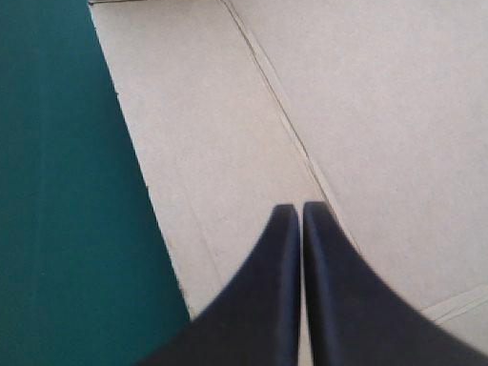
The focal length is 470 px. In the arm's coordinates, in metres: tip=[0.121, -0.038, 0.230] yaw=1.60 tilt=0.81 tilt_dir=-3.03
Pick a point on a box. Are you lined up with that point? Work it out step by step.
Box: at (422, 100)
Going straight down, the gripper lands at: (326, 295)
Offset right in the image ≈ 0.069 m
Offset up in the image ≈ 0.116 m
Image right, in the arm's axes = (cos(yaw), sin(yaw)) = (cos(1.60), sin(1.60)) = (-0.029, 1.000)
Image up, in the arm's axes = (-sin(yaw), cos(yaw)) = (-1.000, -0.029)
Move = offset right · image right + offset up · image up = 0.069 · (-0.029, 1.000) + 0.116 · (-1.000, -0.029) = (-0.118, 0.066) m
Target = tip + move = (0.121, -0.038) + (-0.118, 0.066) = (0.003, 0.028) m
Distance to move = √((-0.118)² + 0.066²) = 0.135 m
Lined up (within 0.02 m)? 0.135 ≥ 0.02, so no
